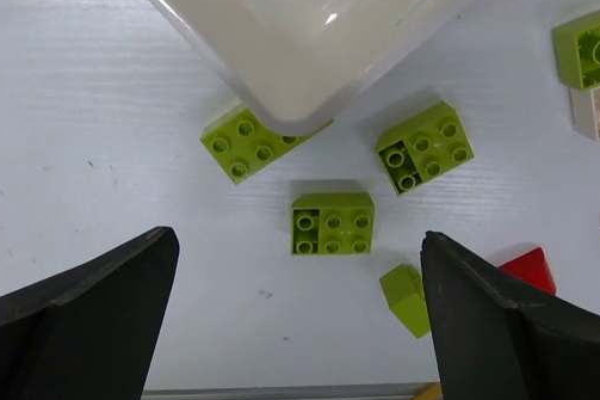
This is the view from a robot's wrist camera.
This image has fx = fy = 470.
**Question:** To separate the wider green lego at column 425, row 147 from the small green lego at column 594, row 45 by inserting the gripper between them, on which side of the small green lego at column 594, row 45 does it enter in the image, left or right? Answer in JSON.
**Answer:** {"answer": "left"}

**Question:** Suppose the picture is mirrored left-to-right. Is the wider green lego at column 425, row 147 then to the left or right of the small green lego at column 594, row 45? Answer in JSON.
**Answer:** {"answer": "right"}

**Question:** If the picture loses rows of pixels from its bottom, does the small green lego at column 594, row 45 outlast the green cube at column 401, row 284? Answer in JSON.
**Answer:** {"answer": "yes"}

